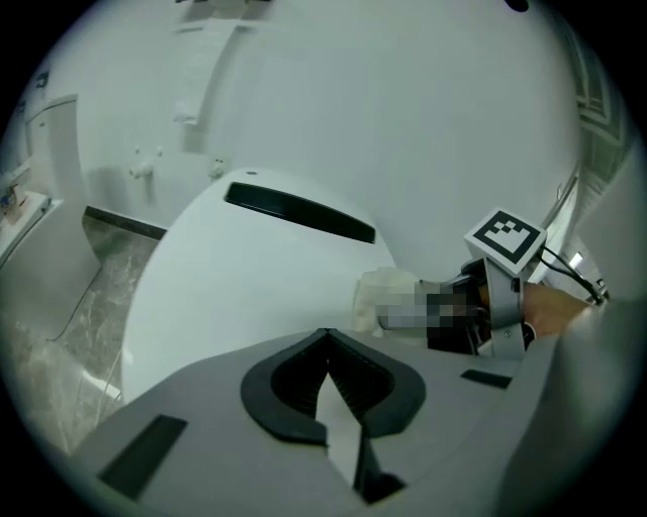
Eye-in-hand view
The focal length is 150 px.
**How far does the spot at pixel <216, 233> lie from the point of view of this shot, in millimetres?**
168 mm from the camera.

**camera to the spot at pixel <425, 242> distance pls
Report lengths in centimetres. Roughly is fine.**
The camera is 69 cm from the spot at pixel <425, 242>.

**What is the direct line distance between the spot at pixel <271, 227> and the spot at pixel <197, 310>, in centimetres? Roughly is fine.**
Somewhere around 14 cm.

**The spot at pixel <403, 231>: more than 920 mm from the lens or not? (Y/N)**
N

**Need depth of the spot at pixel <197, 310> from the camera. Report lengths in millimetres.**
118 mm from the camera.

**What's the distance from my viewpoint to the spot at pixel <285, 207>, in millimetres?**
The spot at pixel <285, 207> sits about 234 mm away.

